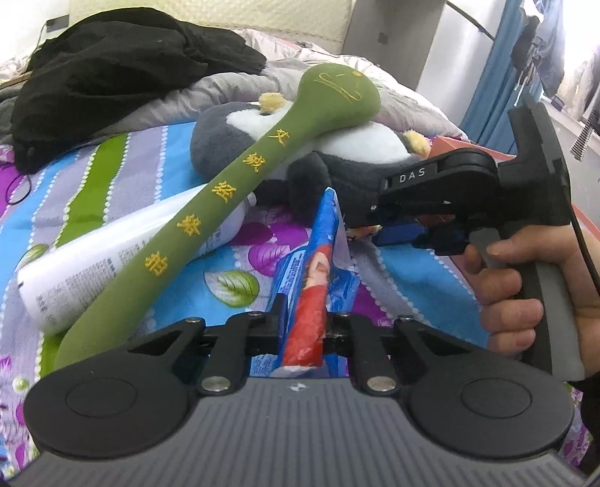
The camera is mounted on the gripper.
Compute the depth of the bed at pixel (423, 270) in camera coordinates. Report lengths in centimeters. around 29.6 centimeters
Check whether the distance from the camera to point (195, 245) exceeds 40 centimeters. no
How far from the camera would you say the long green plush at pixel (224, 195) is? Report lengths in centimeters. around 20.0 centimeters
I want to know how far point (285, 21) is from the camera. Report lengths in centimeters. around 138.3 centimeters
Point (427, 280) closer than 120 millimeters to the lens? no
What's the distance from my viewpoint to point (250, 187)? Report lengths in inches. around 8.5 inches
